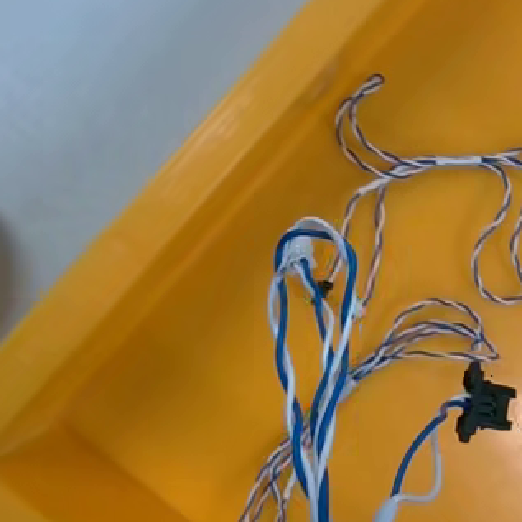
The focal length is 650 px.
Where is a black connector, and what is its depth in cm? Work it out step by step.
Pixel: (488, 405)
Edge pixels: (461, 400), (510, 408)
Size in the image = sqrt((510 - 461)^2 + (408 - 400)^2) = 50 px
Real size ≈ 2.1 cm
Depth = focal length * real size / size in the image = 650 * 2.1 / 50 = 27.3 cm
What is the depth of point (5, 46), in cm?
23.7
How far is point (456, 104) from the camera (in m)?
0.26
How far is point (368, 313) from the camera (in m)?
0.26
